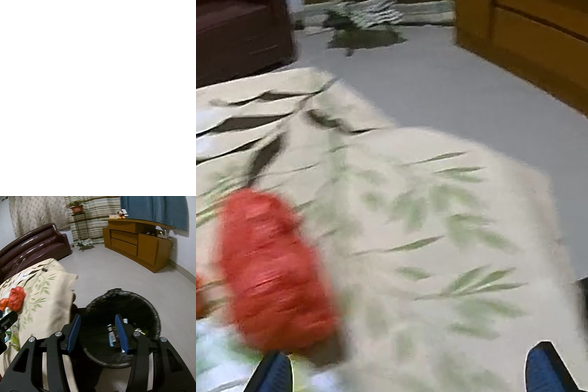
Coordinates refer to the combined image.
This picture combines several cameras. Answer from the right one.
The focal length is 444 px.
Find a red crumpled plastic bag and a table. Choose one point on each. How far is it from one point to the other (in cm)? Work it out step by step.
Red crumpled plastic bag: at (266, 277), depth ≈ 16.3 cm
Table: at (460, 208), depth ≈ 23.6 cm
Offset across the image ≈ 8.8 cm
Depth offset = 23.6 − 16.3 = 7.3 cm
Distance = √(offset across the image² + depth offset²) = √(8.8² + 7.3²) = 11.4 cm
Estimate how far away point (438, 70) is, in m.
1.847
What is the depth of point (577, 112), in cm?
154.3
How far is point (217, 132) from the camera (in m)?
0.350
